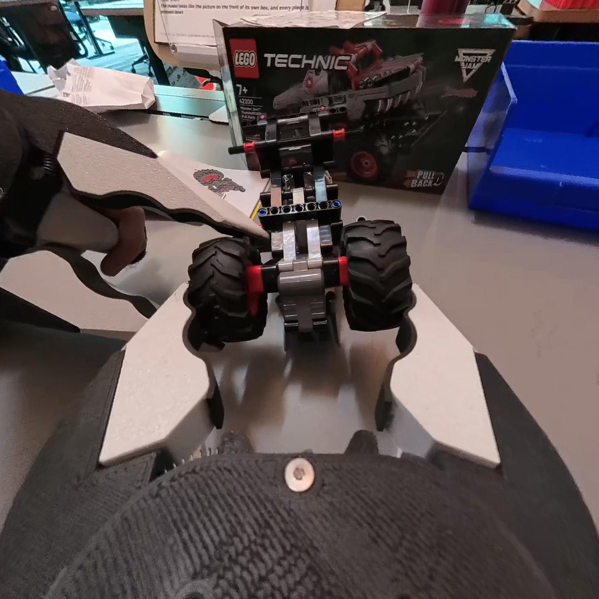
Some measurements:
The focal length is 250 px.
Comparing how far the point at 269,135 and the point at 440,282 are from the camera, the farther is the point at 440,282.
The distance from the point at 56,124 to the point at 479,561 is 201 millimetres.
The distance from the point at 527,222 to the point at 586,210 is 42 millimetres.
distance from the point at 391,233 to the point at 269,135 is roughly 125 millimetres
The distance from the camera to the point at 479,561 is 40 millimetres.
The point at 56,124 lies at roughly 115 millimetres from the camera.
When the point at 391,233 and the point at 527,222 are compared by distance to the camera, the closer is the point at 391,233.
